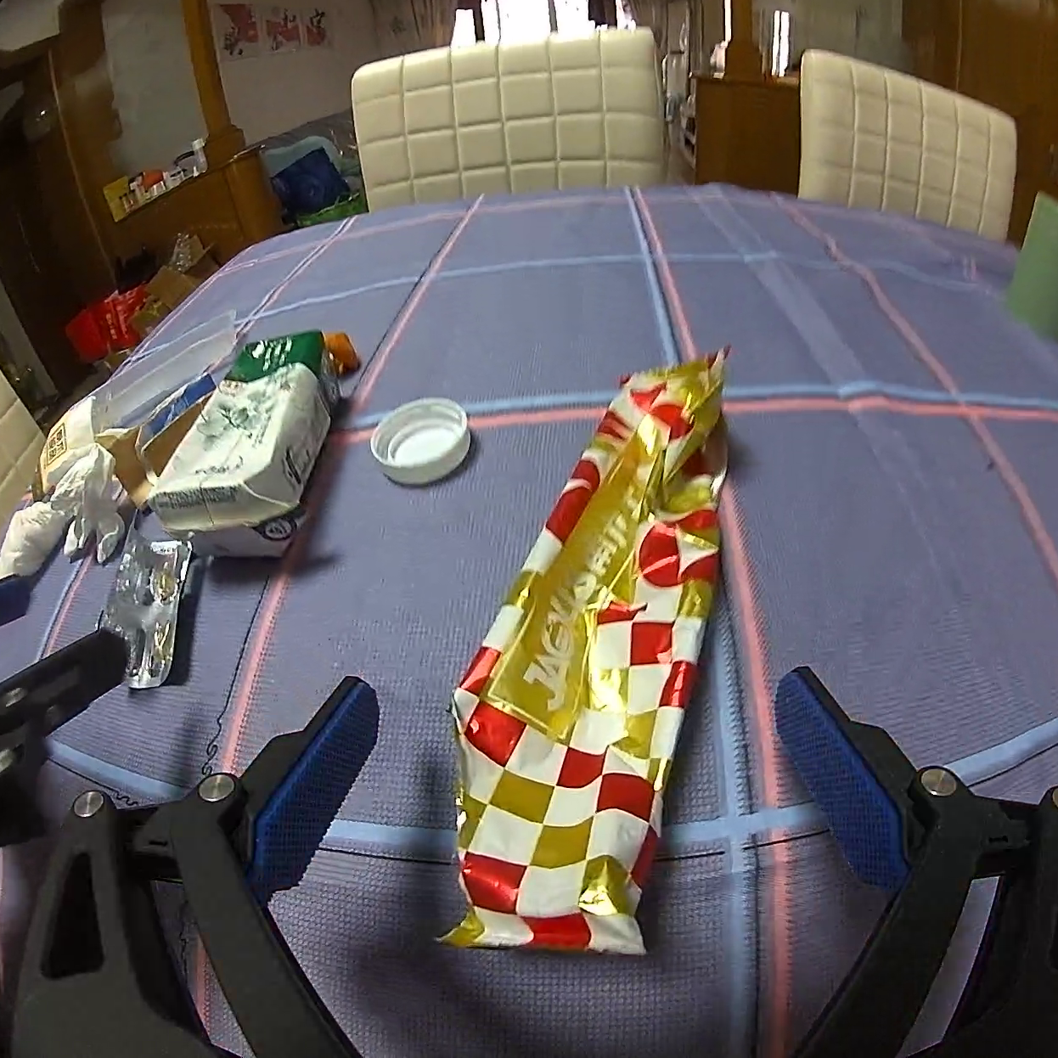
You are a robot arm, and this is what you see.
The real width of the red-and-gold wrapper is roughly 0.051 m.
